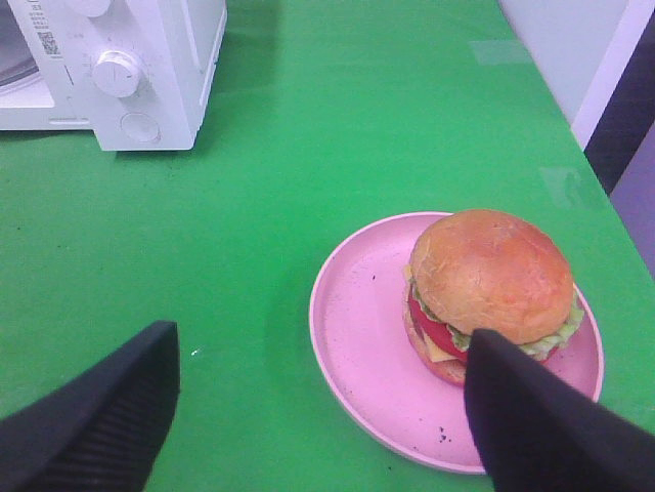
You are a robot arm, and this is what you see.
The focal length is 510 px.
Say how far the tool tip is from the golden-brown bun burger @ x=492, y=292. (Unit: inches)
7.8 in
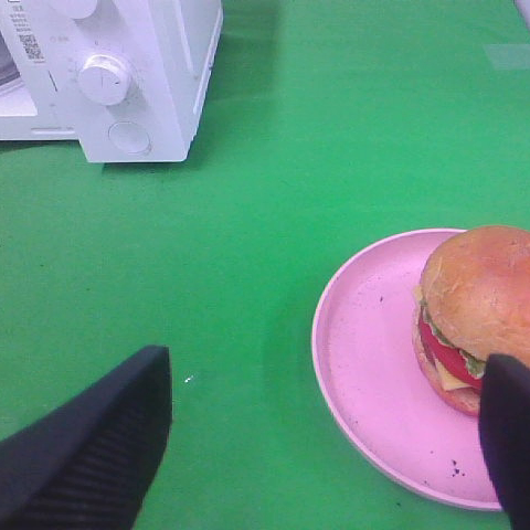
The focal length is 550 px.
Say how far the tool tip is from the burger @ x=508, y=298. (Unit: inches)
7.9 in
